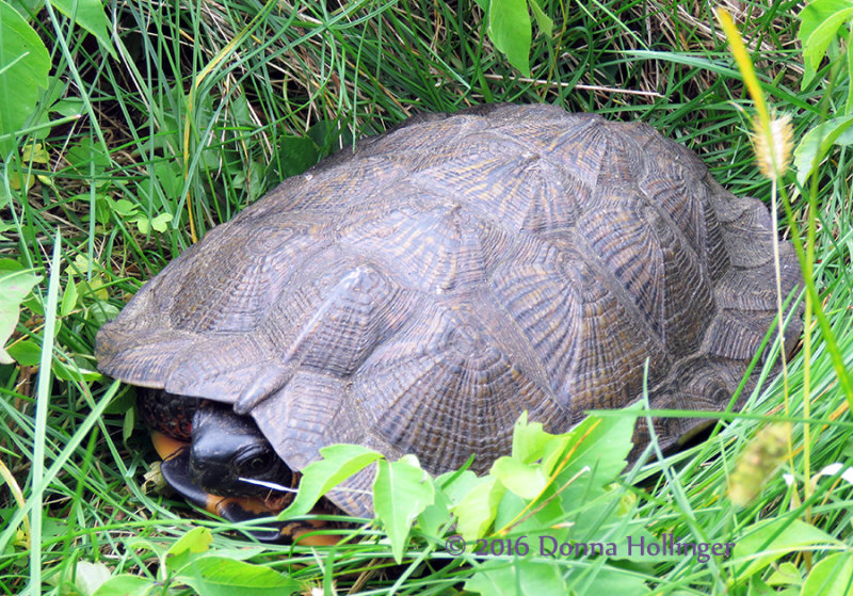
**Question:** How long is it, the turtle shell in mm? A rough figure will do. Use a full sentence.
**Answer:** The object referred to as the turtle shell is roughly 192 millimeters long.

